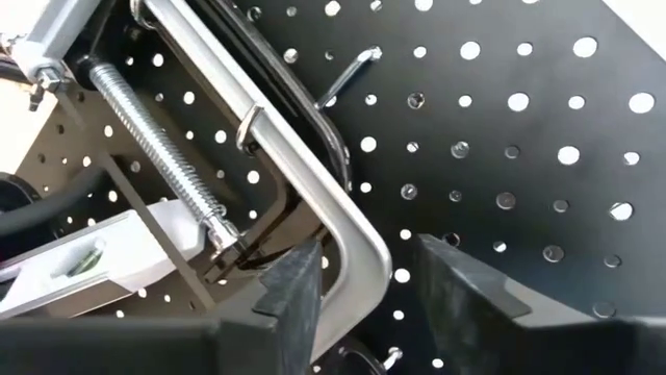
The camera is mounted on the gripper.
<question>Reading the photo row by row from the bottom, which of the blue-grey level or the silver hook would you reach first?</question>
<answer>The blue-grey level</answer>
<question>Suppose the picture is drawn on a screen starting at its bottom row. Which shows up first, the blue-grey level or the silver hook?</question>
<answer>The blue-grey level</answer>
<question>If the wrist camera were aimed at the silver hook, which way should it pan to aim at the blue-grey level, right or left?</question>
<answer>Left</answer>
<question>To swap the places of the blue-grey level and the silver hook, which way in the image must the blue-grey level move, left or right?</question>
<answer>Right</answer>
